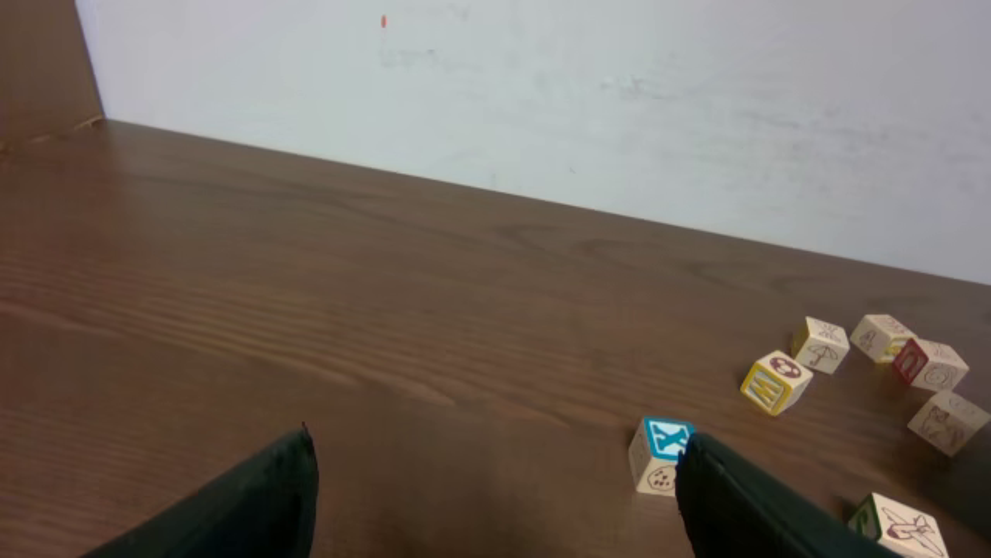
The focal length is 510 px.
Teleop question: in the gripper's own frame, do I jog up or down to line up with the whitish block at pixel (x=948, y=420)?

down

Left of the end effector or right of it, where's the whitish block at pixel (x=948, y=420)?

right

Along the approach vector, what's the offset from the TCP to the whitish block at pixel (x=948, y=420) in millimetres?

195mm

